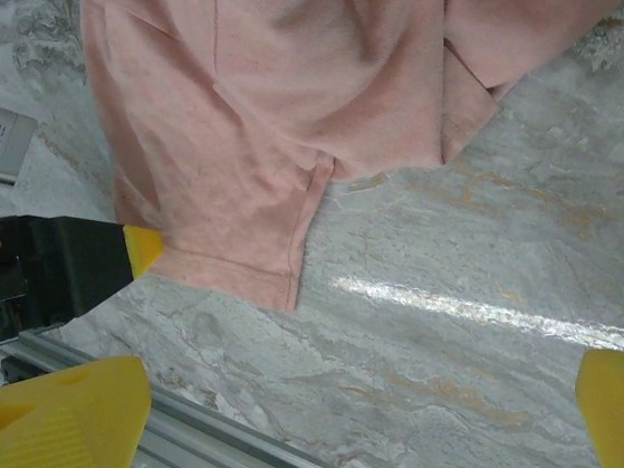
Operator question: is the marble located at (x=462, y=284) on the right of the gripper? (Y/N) Y
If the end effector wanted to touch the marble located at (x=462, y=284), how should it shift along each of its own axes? 5.1 cm to the right, 5.5 cm down and 11.1 cm forward
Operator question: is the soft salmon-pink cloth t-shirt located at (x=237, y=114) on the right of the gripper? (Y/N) N
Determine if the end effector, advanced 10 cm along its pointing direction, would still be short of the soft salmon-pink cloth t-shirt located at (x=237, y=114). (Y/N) Y
